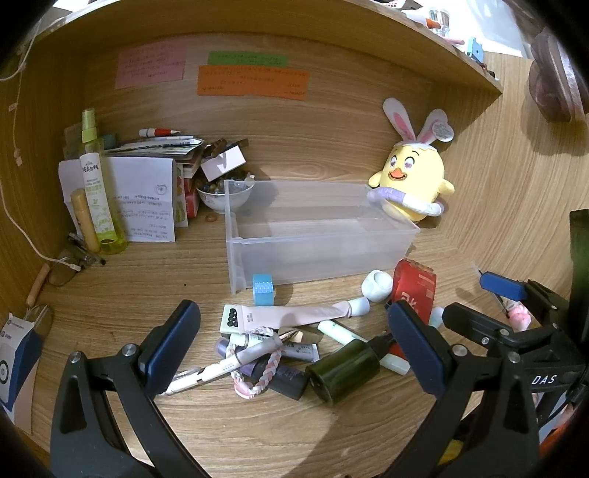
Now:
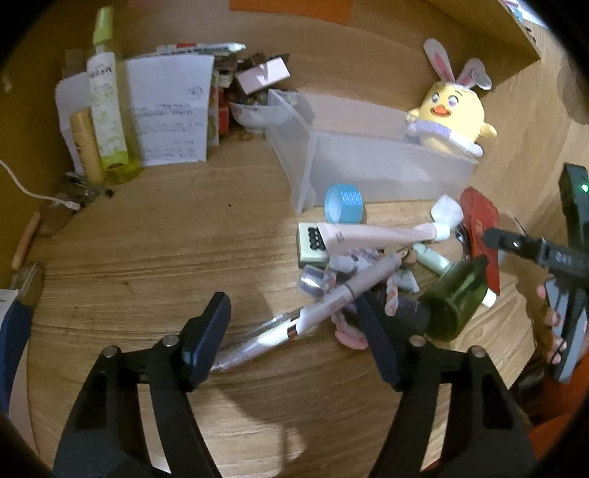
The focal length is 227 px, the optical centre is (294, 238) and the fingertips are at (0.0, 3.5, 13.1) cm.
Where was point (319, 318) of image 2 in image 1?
[216, 374]
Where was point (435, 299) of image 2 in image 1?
[313, 372]
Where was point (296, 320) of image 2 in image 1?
[201, 373]
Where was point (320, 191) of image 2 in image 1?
[248, 278]
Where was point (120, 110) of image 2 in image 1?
[107, 199]
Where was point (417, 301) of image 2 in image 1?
[300, 371]
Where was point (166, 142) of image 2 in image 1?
[145, 225]
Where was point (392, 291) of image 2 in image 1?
[273, 363]
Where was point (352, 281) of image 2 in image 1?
[240, 353]
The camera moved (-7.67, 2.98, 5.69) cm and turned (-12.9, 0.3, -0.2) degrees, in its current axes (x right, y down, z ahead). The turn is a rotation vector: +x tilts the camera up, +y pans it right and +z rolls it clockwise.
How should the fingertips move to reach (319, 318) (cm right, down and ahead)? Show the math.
Same point in image 1: (216, 374)
Lens distortion: too large to triangulate
Depth ≈ 11.5 cm
Right of the camera ≈ 1.3 cm
Down from the camera ≈ 4.2 cm
Offset = (right, down, depth) - fingertips = (1.3, 4.2, 11.5) - (0.0, 3.5, 13.1) = (1.3, 0.7, -1.6) cm
Between the fingers? yes
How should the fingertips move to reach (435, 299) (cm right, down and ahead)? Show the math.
Same point in image 1: (313, 372)
Lens distortion: too large to triangulate
Depth ≈ 11.9 cm
Right of the camera ≈ 8.8 cm
Down from the camera ≈ 3.8 cm
Offset = (right, down, depth) - fingertips = (8.8, 3.8, 11.9) - (0.0, 3.5, 13.1) = (8.8, 0.3, -1.2) cm
Between the fingers? no
